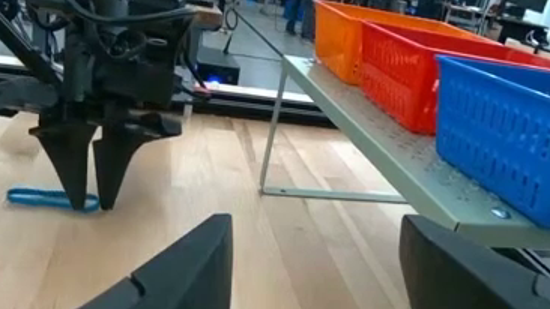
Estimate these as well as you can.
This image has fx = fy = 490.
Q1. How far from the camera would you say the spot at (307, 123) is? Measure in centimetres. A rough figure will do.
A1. 80 centimeters

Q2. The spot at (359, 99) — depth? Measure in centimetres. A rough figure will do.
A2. 38 centimeters

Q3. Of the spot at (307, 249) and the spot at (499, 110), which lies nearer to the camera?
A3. the spot at (499, 110)

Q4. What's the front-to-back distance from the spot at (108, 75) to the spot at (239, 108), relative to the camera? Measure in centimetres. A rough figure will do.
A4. 35 centimeters

